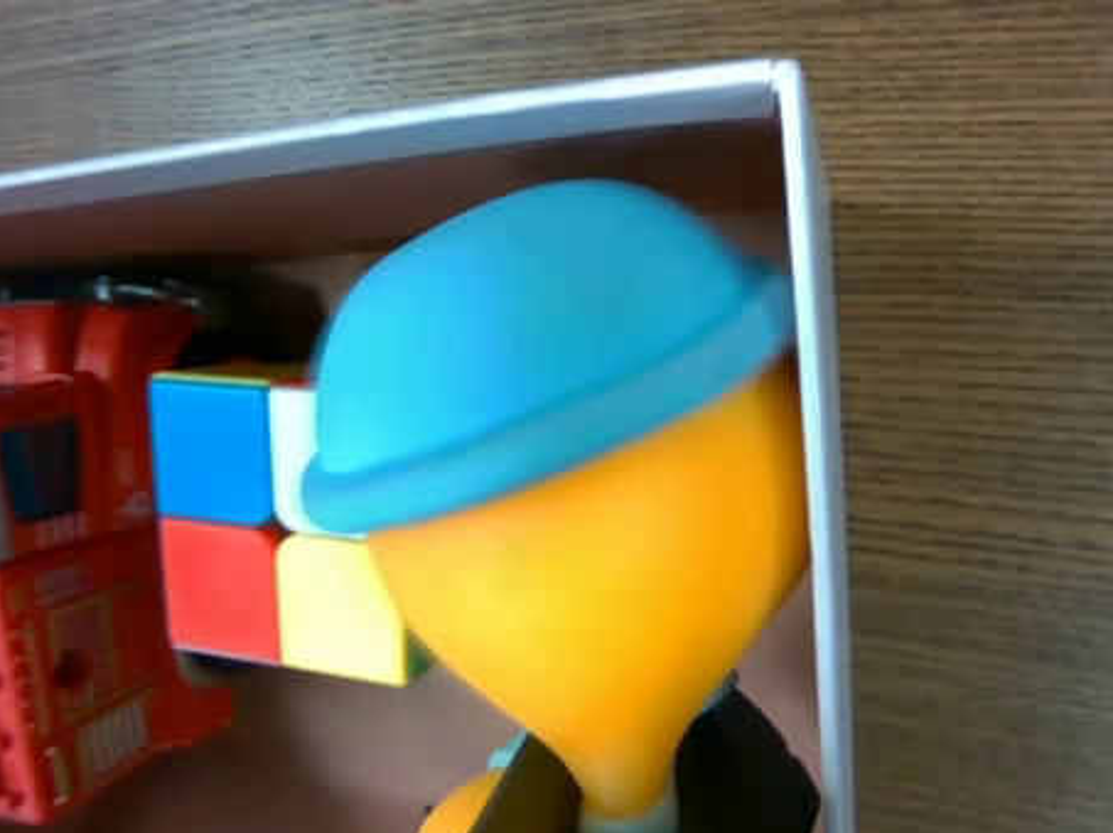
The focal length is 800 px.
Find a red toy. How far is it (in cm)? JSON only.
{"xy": [23, 691], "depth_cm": 13.5}
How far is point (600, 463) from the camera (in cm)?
7.1
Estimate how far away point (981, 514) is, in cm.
15.3
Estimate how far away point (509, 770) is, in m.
0.073
